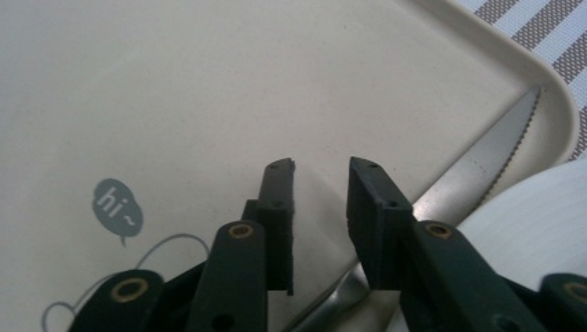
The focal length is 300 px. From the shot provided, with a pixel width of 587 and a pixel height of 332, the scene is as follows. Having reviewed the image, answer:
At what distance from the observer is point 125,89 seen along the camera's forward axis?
0.497ft

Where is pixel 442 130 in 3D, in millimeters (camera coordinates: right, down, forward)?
(68, -16, 135)

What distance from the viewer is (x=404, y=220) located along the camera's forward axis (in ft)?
0.244

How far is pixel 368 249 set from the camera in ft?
0.264

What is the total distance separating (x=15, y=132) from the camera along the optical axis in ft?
0.488

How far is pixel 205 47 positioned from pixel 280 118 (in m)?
0.058

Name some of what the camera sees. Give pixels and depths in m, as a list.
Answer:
- knife (478, 162): 0.129 m

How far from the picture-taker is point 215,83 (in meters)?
0.149

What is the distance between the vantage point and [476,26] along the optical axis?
5.51 inches

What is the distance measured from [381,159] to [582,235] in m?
0.069

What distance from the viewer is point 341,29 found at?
0.154m

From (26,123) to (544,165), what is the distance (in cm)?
23.9

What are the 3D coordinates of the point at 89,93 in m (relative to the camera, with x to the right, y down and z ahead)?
(-0.104, -0.038, 0.152)

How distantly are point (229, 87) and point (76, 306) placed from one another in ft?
0.377

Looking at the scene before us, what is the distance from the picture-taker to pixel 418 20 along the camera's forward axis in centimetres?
15.3

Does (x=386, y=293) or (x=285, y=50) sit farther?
(x=285, y=50)

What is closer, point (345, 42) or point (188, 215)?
point (188, 215)

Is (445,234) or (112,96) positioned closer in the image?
(445,234)
